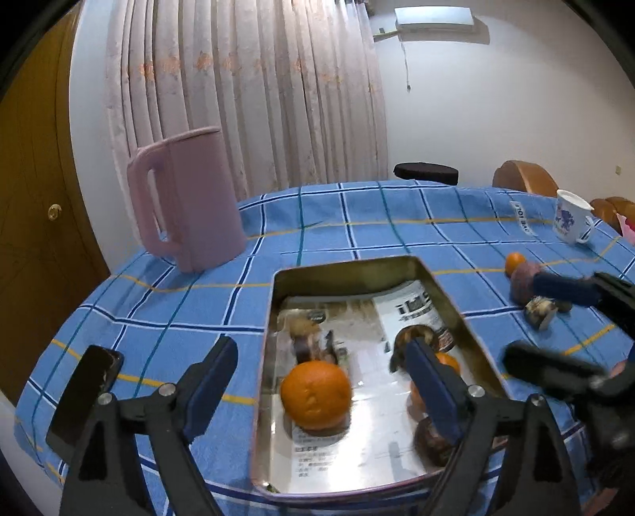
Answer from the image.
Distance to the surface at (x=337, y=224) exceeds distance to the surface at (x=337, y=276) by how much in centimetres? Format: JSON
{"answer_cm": 17.2}
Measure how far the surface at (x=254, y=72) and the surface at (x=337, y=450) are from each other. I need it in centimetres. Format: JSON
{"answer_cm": 141.9}
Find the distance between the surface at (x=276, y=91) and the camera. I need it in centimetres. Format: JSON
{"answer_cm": 105.6}
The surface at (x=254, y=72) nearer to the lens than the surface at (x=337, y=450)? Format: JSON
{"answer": false}
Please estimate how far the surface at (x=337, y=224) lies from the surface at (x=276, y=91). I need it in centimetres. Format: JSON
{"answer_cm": 115.1}
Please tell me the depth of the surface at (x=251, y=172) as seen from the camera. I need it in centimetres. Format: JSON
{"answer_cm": 117.6}
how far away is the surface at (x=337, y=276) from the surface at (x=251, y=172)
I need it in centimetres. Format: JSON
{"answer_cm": 113.5}
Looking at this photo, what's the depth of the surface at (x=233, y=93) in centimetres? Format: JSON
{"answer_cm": 87.5}
